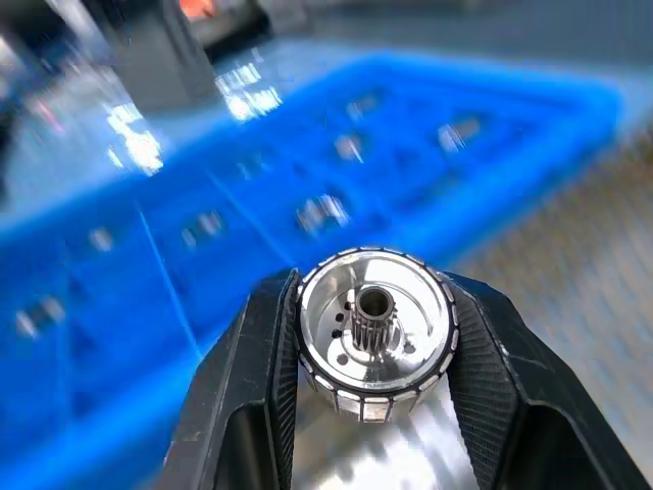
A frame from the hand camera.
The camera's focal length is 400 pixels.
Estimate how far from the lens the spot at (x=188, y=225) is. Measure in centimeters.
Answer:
About 27.2cm from the camera.
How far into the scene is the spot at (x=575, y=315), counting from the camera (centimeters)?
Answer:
The spot at (x=575, y=315) sits about 18.0cm away.
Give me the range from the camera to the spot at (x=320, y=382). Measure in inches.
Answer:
3.1in.
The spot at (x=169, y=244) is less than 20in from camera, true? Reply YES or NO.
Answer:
YES
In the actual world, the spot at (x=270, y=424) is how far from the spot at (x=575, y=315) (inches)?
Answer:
Around 6.7in, point to point.
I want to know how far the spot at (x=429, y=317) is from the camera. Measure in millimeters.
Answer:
Around 83mm.
